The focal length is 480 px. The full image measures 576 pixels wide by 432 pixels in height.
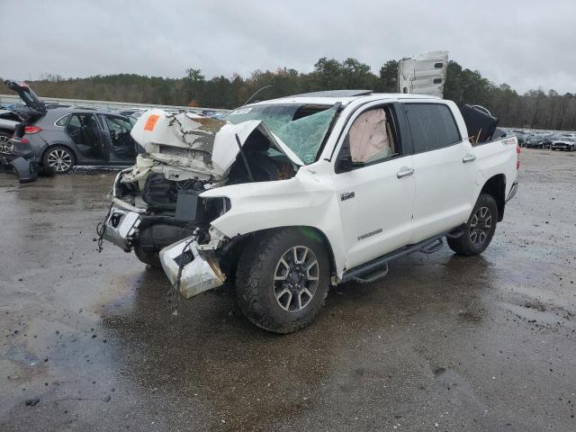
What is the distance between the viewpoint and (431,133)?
4.91 meters

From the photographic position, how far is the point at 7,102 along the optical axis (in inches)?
1702

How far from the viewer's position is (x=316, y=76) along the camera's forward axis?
6488cm

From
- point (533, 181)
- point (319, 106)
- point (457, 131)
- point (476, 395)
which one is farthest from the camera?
point (533, 181)

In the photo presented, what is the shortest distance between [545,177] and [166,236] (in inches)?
616

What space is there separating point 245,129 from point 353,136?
1.08m

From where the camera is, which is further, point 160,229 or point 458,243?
point 458,243

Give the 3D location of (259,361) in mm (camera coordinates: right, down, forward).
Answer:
(-206, 1057, 3492)

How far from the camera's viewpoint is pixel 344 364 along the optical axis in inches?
137

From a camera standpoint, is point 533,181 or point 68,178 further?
point 533,181

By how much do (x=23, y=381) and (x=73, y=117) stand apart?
9883 mm

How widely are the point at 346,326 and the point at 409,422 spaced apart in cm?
130

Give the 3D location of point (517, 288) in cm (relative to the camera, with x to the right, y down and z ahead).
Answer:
(242, 77, 508)

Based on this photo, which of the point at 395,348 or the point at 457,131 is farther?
the point at 457,131

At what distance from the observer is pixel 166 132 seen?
428cm

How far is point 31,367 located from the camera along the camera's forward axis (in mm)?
3297

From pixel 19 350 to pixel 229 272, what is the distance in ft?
5.33

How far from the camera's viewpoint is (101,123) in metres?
11.8

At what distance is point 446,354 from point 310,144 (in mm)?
1989

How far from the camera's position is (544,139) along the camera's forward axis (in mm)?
44906

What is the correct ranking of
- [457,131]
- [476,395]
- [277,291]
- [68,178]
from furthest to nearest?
[68,178], [457,131], [277,291], [476,395]

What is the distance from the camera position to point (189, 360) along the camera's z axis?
3.49 m

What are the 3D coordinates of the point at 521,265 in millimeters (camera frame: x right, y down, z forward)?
(2839, 607, 5840)
